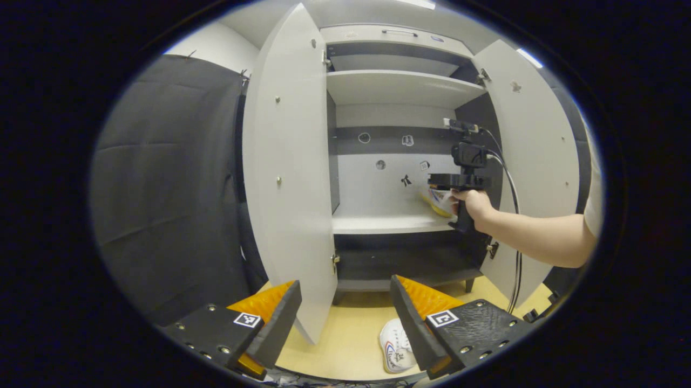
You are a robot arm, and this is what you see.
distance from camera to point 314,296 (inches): 10.4
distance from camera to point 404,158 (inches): 25.1
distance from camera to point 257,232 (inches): 5.4
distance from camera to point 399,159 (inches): 25.2
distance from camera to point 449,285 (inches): 19.2
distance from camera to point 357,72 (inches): 14.6
